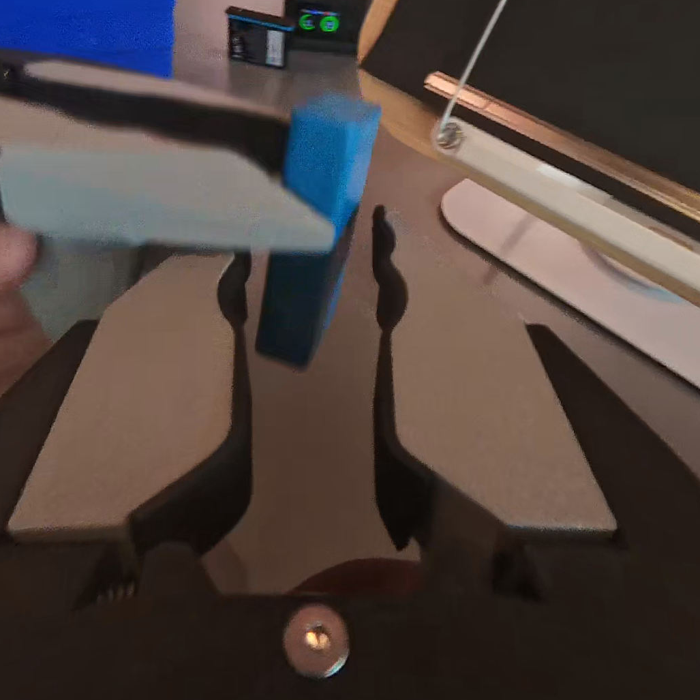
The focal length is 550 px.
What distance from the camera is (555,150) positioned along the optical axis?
8.76 inches

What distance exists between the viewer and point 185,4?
46.9 centimetres

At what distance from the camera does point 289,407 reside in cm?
25.0

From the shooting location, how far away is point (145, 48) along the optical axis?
31.2cm

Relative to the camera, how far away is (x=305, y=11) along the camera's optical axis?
41.5 cm

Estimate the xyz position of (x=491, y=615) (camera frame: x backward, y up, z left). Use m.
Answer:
(-0.057, -0.024, -0.013)

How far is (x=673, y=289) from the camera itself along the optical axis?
0.724 ft

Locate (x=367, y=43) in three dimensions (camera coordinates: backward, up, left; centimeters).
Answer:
(-25.3, 15.5, -0.8)

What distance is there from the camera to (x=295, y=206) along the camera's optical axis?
0.354ft

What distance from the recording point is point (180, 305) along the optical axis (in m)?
0.10

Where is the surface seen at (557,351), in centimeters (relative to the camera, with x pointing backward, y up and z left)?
(-9.1, 0.1, -3.3)

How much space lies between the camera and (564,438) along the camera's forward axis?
78mm

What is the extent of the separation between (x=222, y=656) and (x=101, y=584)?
0.02m
